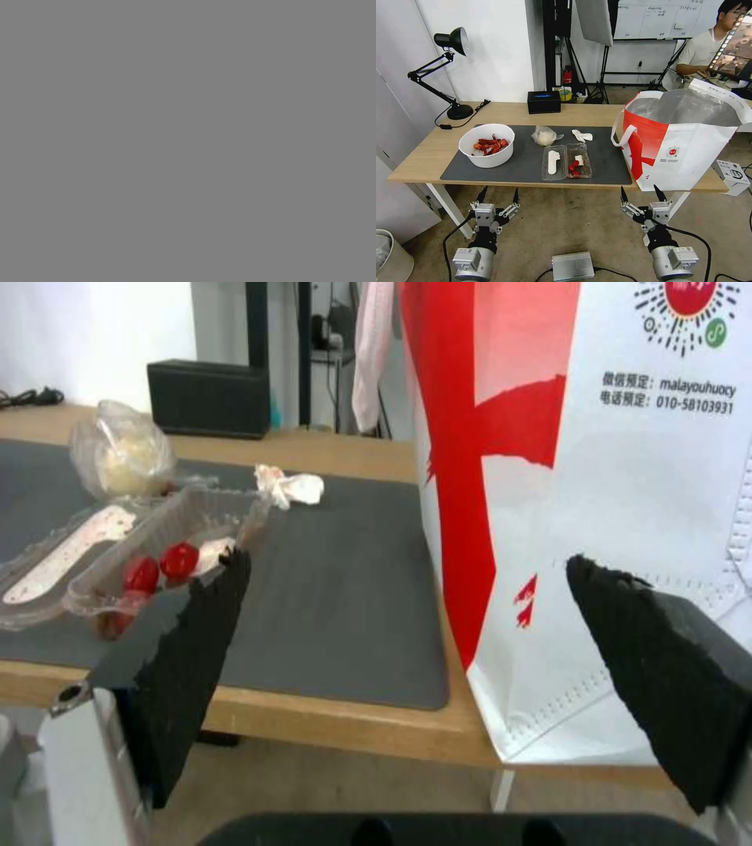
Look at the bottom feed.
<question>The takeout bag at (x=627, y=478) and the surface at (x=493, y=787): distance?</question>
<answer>106.1cm</answer>
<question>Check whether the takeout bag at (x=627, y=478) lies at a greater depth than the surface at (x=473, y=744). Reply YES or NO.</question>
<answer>NO</answer>
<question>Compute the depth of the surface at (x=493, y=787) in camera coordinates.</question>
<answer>109.2cm</answer>
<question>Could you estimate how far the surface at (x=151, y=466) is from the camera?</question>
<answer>46.2cm</answer>
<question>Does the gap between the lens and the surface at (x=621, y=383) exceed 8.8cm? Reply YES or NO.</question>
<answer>YES</answer>
